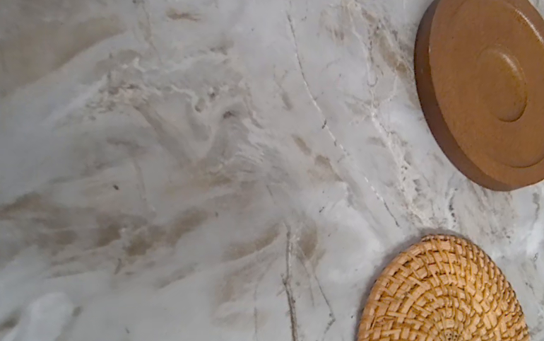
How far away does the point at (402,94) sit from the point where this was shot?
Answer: Roughly 0.238 m.
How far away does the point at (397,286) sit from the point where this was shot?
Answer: Roughly 0.204 m.
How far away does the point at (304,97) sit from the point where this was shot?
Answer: Roughly 0.214 m.
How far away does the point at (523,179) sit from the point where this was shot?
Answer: Roughly 0.245 m.
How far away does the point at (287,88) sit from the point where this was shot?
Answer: Roughly 0.211 m.
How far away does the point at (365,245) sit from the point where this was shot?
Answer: Roughly 0.208 m.
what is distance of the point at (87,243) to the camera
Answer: Roughly 0.165 m.
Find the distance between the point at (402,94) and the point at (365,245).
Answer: Roughly 0.075 m.
